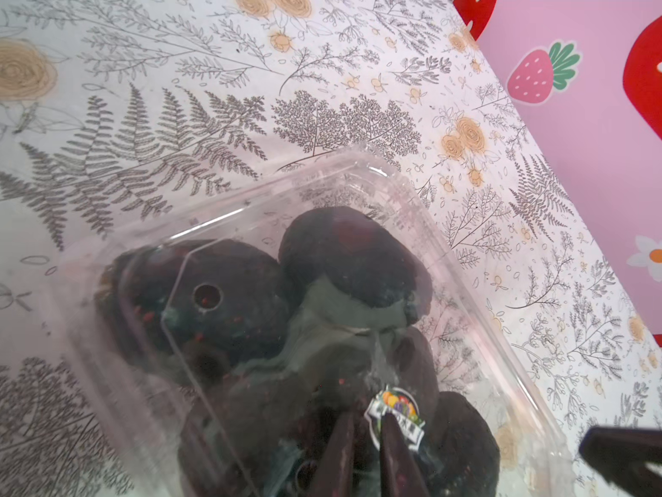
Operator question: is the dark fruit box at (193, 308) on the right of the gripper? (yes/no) no
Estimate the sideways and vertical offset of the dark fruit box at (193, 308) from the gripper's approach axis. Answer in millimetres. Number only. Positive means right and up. [-61, 30]
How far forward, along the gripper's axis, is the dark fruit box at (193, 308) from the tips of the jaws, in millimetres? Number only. 19
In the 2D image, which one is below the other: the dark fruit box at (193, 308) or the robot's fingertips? the robot's fingertips
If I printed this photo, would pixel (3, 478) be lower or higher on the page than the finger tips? lower
